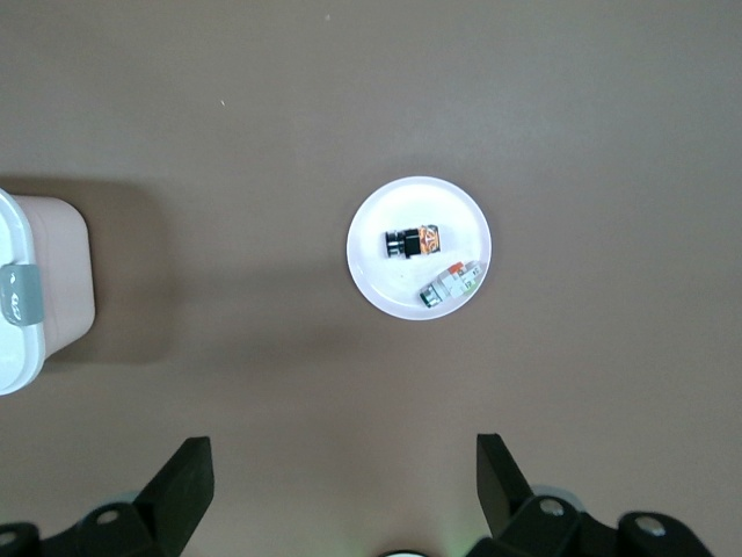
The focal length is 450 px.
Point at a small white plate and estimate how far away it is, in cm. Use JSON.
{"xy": [410, 202], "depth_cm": 57.8}
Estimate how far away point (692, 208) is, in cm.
56.9
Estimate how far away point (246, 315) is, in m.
0.622
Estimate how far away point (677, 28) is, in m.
0.531
